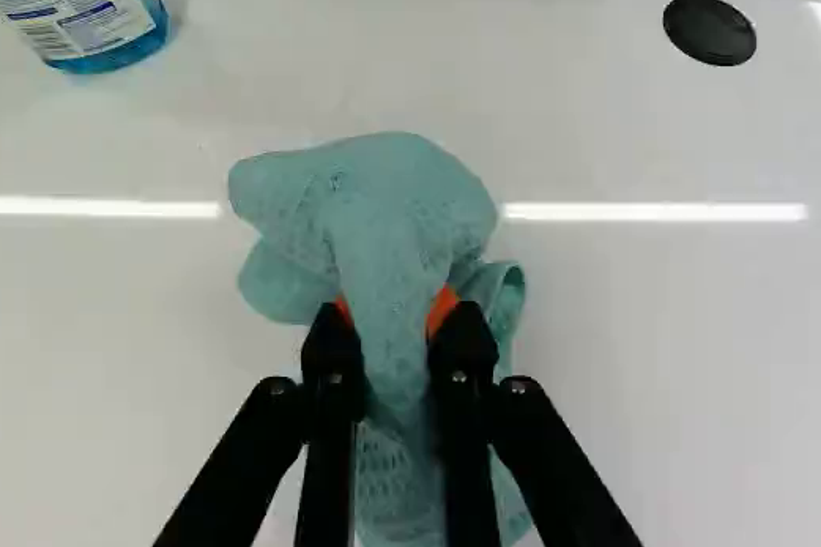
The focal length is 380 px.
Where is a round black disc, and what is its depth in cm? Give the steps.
Location: (703, 27)
Edge pixels: (665, 8), (754, 53)
Apparent size = √((754 − 665)² + (53 − 8)²) = 100 px
Actual size ≈ 9.1 cm
Distance from the camera = focal length × actual size ÷ apparent size = 380 × 9.1 ÷ 100 = 34.6 cm
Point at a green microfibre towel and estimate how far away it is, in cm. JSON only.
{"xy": [377, 219], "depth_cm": 12.1}
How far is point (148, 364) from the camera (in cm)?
25.4
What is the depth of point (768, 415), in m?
0.243
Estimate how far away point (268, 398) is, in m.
0.119
